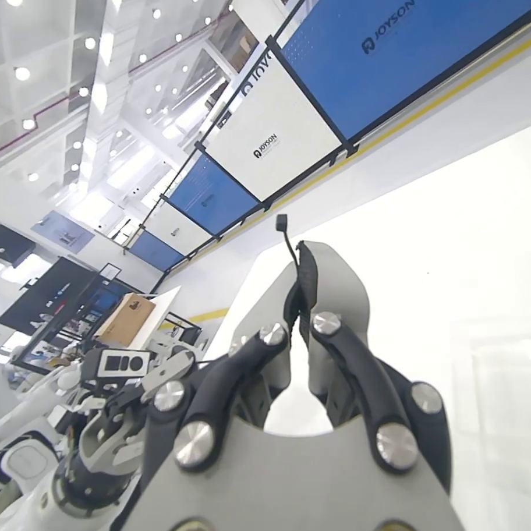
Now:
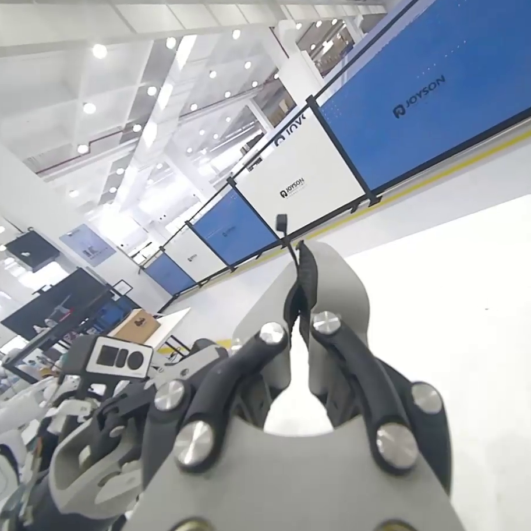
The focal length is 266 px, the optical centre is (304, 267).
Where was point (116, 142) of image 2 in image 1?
[64, 111]
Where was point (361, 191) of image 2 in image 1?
[338, 142]
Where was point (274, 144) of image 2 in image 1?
[241, 93]
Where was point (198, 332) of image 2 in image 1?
[195, 306]
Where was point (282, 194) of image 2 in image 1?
[256, 154]
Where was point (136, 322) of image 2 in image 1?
[131, 306]
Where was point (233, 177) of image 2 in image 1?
[202, 140]
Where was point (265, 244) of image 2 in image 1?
[247, 209]
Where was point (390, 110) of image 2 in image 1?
[359, 45]
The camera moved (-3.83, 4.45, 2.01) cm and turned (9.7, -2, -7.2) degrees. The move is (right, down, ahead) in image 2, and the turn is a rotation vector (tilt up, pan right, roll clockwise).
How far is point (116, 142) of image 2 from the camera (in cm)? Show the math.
Same point in image 1: (64, 111)
Lens distortion: too large to triangulate
Depth by eye: about 566.1 cm
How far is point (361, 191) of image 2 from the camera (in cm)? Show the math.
Same point in image 1: (338, 142)
Lens distortion: small
Corrected for the turn = (338, 142) rotated by (-9.7, 2, 7.2) degrees = (357, 198)
Shift in y = 198 - 191 = 7 px, too small to triangulate
Depth by eye: about 251.8 cm
